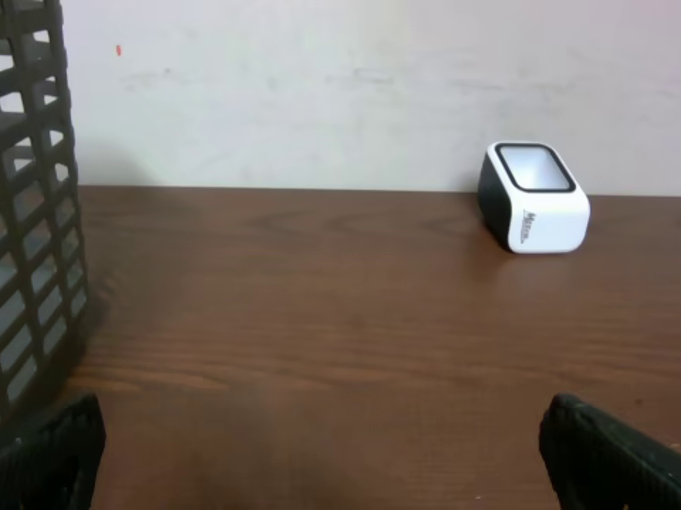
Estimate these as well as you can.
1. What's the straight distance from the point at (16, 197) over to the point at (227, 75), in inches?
12.9 in.
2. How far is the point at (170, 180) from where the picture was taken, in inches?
22.2 in.
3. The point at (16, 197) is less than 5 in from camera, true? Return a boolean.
False
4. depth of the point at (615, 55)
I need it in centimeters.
54.6 cm.
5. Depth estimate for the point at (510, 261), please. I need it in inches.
19.1 in.
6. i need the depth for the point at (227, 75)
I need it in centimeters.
50.1 cm.
